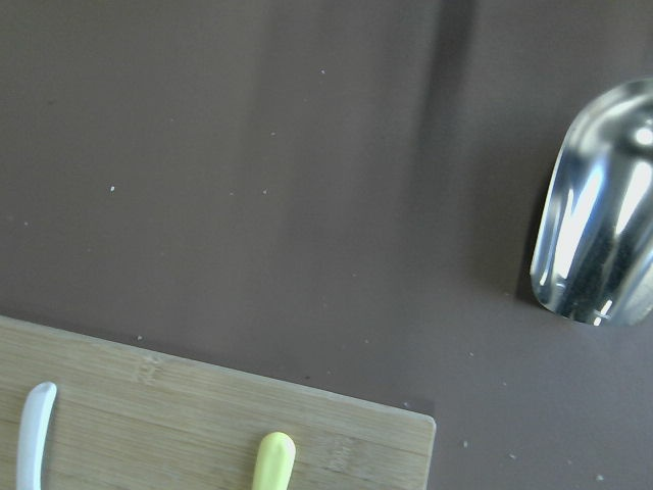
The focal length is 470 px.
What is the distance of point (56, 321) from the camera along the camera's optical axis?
1.112 feet

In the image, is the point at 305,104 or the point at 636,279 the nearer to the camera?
the point at 636,279

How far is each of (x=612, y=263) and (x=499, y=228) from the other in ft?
0.222

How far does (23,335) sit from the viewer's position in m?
0.323

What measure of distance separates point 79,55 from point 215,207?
0.545ft

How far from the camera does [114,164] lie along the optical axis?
34.8cm

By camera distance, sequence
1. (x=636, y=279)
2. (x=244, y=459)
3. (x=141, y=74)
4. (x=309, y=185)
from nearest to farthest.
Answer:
1. (x=636, y=279)
2. (x=244, y=459)
3. (x=309, y=185)
4. (x=141, y=74)

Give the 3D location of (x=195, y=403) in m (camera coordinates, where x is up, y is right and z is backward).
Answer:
(-0.103, -0.085, -0.303)

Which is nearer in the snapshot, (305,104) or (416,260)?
(416,260)

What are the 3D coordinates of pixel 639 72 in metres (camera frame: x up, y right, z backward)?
(0.113, 0.206, -0.310)

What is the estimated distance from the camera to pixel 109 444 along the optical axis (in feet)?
1.003

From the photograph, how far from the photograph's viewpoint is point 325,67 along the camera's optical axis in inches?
13.28

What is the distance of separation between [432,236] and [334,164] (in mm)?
83

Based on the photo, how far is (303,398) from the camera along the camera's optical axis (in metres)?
0.296

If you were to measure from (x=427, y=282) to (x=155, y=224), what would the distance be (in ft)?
0.640

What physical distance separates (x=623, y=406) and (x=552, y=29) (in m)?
0.250

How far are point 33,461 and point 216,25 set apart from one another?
1.066ft

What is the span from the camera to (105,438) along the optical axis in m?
0.306

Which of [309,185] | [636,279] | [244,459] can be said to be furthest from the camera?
[309,185]

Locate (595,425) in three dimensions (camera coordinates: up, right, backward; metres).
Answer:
(-0.112, 0.164, -0.289)

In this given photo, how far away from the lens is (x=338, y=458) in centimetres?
28.8

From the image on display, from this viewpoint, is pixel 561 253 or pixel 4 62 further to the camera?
pixel 4 62

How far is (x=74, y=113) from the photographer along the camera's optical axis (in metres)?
0.357
